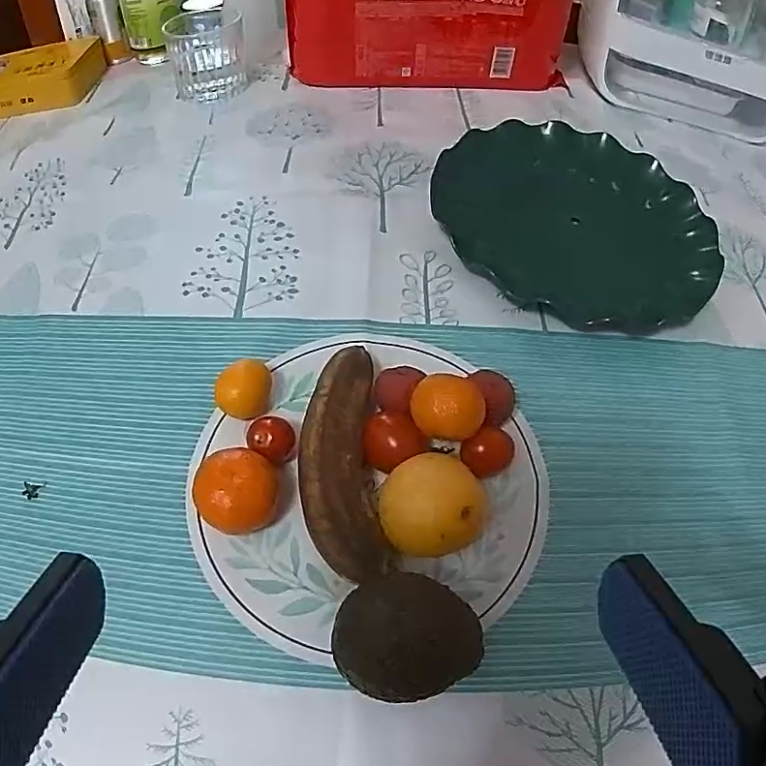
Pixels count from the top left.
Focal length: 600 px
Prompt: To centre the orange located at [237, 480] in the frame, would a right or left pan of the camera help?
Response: Left

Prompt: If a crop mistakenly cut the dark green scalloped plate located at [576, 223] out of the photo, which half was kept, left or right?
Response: Left

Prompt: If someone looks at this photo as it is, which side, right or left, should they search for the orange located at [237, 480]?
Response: Left

